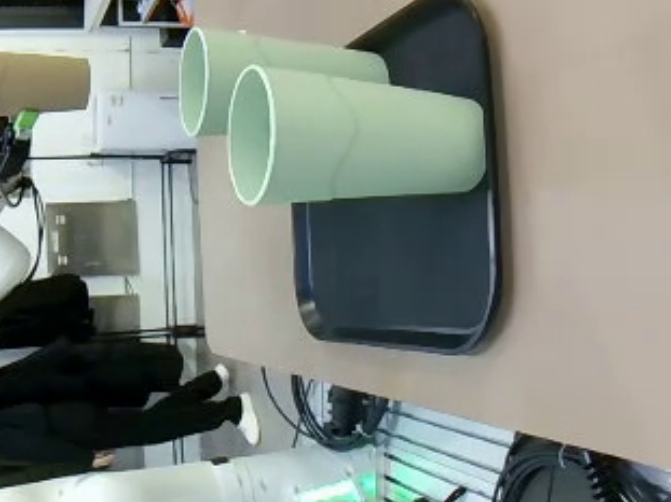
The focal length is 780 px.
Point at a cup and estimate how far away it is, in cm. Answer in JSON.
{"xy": [311, 138], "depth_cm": 43.9}
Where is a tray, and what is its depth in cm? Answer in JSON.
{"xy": [393, 270], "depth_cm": 63.5}
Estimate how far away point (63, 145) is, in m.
4.01
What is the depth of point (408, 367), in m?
0.62
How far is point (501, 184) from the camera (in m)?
0.49
